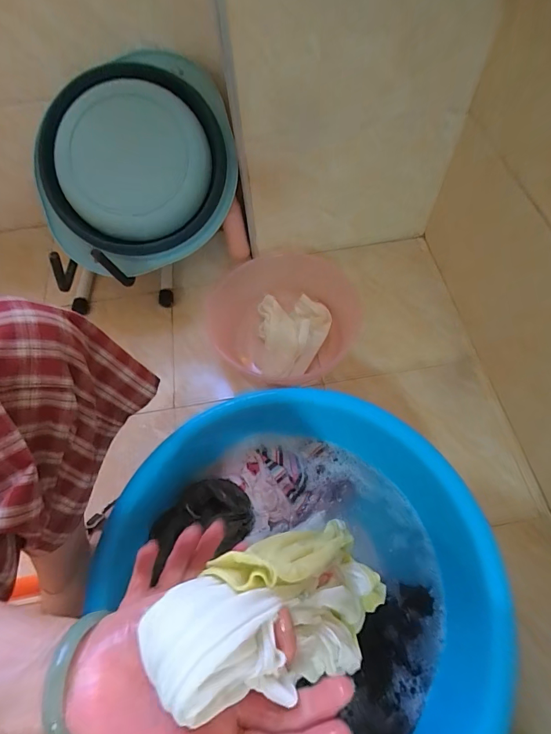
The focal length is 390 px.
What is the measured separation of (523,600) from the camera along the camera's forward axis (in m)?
0.607

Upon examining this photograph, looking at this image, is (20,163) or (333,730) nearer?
(333,730)

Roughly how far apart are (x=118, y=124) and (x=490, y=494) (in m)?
0.933

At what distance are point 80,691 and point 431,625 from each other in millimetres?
477

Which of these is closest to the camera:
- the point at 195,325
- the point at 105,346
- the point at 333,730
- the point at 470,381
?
the point at 333,730

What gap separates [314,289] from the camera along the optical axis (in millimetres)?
859

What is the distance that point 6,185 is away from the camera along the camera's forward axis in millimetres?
924

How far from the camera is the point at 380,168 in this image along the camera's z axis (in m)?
0.799

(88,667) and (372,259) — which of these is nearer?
(88,667)

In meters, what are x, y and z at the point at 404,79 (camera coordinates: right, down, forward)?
(0.215, -0.479, 0.640)

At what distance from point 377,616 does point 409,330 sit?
1.718 ft

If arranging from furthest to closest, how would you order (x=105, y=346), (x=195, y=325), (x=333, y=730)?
(x=195, y=325) → (x=105, y=346) → (x=333, y=730)

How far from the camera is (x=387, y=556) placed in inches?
22.17

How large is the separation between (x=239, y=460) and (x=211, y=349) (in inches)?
11.57

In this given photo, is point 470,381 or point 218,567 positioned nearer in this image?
point 218,567

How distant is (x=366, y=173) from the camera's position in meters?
0.799

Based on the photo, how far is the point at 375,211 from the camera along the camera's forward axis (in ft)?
2.919

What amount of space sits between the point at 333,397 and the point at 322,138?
0.486 m

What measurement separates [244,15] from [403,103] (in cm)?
32.4

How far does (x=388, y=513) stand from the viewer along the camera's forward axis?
1.943 feet

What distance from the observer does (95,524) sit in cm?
62.3

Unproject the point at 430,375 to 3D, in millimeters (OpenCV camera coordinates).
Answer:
(306, 17, 762)

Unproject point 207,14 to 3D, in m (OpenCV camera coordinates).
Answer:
(-0.122, -0.628, 0.687)
